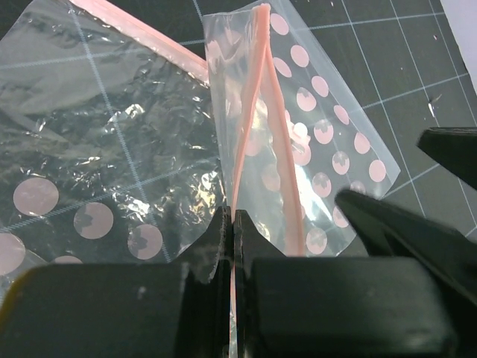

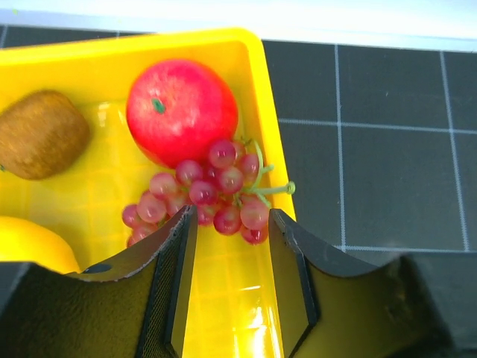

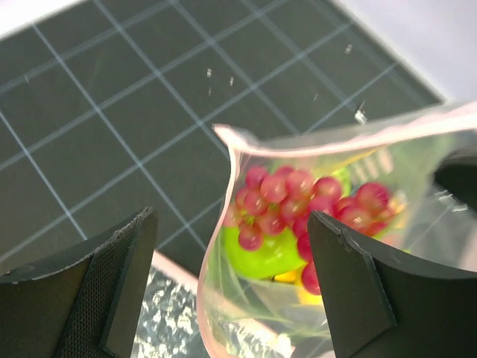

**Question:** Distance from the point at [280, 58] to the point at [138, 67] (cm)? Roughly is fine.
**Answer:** 23 centimetres

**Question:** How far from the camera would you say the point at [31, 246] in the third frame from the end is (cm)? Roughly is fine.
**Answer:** 19 centimetres

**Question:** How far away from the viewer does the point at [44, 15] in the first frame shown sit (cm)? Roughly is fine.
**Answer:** 22 centimetres

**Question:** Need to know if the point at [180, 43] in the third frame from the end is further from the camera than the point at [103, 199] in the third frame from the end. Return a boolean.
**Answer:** true

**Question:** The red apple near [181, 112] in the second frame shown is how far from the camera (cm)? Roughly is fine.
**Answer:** 18 centimetres

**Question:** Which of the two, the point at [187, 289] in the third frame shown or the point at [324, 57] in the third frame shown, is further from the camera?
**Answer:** the point at [324, 57] in the third frame shown

